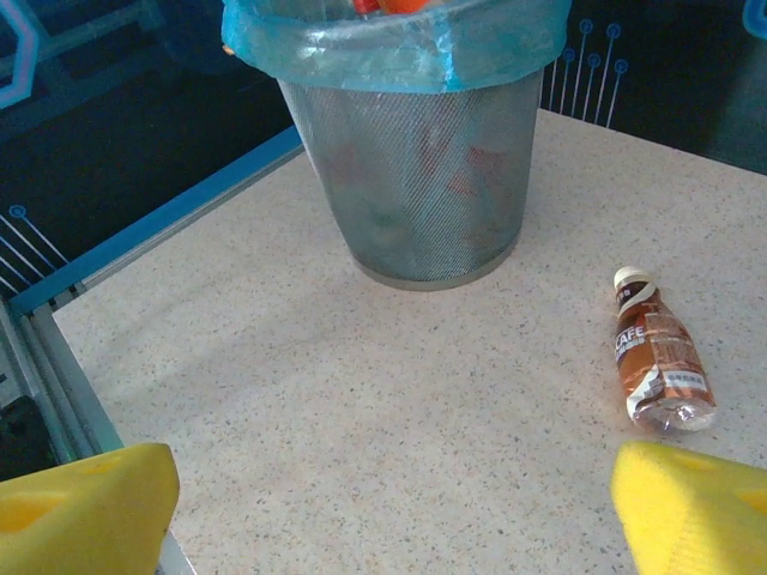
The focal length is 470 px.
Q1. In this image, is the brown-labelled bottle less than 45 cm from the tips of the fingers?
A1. yes

